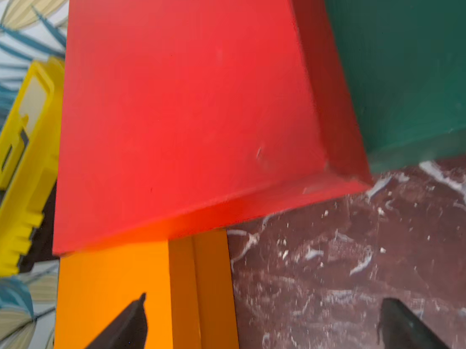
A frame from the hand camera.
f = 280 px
Which way in the image should the gripper move, vertically, to close in on the red box at (212, 134)? Reply with up or down.
Answer:
Up.
The gripper stays where it is. In which sideways direction in the picture should the red box at (212, 134) be moved to line up with it?
Answer:
Right.
In the camera image, is the red box at (212, 134) up or down from the bottom orange box at (181, 269)?
Answer:
Up.
Which way — right or left — should the gripper move to back off from the bottom orange box at (181, 269)?
Answer:
Right.
Okay, so there's the red box at (212, 134). Is the bottom orange box at (181, 269) farther from the camera than that, or closer?
Answer:
Farther.
